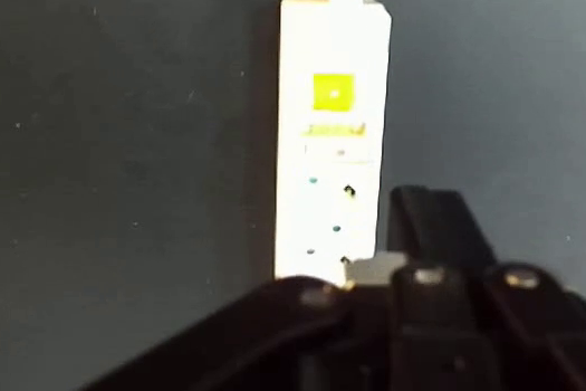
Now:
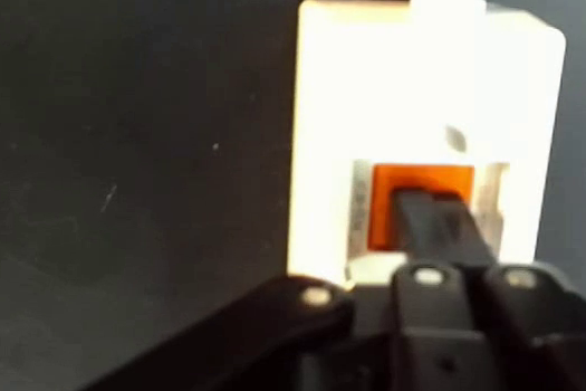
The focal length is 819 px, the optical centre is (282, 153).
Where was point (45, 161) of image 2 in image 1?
[154, 69]
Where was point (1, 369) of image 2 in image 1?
[126, 172]
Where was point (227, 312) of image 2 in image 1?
on the gripper
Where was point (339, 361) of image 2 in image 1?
on the gripper
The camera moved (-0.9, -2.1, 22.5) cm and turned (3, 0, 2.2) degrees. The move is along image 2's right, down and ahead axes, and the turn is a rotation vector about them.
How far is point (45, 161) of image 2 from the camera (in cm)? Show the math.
In image 1: (154, 69)
Lens distortion: small
With the camera's turn undone = (154, 69) rotated by (-3, 0, -2.2) degrees = (152, 117)
Disparity in x = 152 - 45 = 107 px
Pixels from centre = 152 - 282 = -130 px
Depth = (focal length × move right - pixels from centre × move ahead) / disparity = (819 × (-0.9) - (-130) × 22.5) / 107 = (-737.1 - (-2925)) / 107 = 2187.9 / 107 = 20.4 cm
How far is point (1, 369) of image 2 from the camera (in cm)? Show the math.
In image 1: (126, 172)
Lens distortion: small
With the camera's turn undone = (126, 172) rotated by (-3, 0, -2.2) degrees = (127, 221)
Disparity in y = 221 - 369 = -148 px
Pixels from centre = 221 - 153 = 68 px
Depth = (focal length × move down - pixels from centre × move ahead) / disparity = (819 × (-2.1) - 68 × 22.5) / (-148) = (-1719.9 - 1530) / (-148) = -3249.9 / (-148) = 22.0 cm
